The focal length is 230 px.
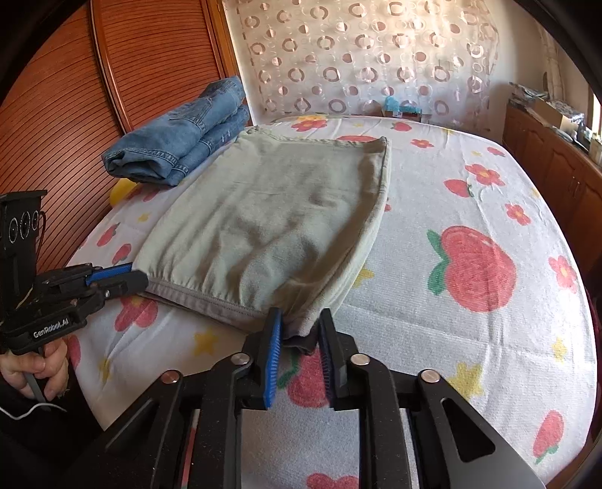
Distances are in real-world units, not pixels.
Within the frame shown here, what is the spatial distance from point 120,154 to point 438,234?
417 mm

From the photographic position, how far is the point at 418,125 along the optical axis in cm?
31.2

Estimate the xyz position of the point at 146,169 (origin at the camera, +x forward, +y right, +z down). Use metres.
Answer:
(0.282, -0.216, -0.140)

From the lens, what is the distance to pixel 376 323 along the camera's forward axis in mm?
127

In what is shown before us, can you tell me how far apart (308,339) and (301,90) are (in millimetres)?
1947

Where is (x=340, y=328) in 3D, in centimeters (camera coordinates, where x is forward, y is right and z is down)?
(12.9, 2.2, 3.3)

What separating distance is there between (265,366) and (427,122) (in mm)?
1961

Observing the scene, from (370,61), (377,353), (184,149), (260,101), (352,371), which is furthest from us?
(260,101)

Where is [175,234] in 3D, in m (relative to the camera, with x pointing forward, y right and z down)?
(0.210, -0.115, -0.031)

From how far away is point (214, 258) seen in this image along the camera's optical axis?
17.8cm

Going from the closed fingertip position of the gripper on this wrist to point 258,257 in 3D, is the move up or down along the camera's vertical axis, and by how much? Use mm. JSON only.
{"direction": "up", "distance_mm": 43}

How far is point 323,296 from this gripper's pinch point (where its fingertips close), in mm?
25

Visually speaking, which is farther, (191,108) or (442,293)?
(191,108)

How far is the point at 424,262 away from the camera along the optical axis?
0.147 meters

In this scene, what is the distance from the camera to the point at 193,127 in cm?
30.4

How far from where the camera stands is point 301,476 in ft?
0.276

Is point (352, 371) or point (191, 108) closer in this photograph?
point (352, 371)

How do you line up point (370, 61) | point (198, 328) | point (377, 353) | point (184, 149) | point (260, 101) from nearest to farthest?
1. point (377, 353)
2. point (198, 328)
3. point (184, 149)
4. point (370, 61)
5. point (260, 101)

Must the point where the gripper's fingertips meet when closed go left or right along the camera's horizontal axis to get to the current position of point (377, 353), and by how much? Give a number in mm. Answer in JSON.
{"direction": "right", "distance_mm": 39}

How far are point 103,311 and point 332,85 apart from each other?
1903 mm

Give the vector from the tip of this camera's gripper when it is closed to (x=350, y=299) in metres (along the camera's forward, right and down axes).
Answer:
(0.011, 0.029, -0.018)

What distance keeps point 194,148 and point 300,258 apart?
275 millimetres

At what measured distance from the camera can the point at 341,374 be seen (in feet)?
0.245

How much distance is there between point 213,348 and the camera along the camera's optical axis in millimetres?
139

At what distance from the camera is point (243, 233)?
0.190 metres

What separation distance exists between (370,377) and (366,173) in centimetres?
19.8

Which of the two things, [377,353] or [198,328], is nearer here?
[377,353]
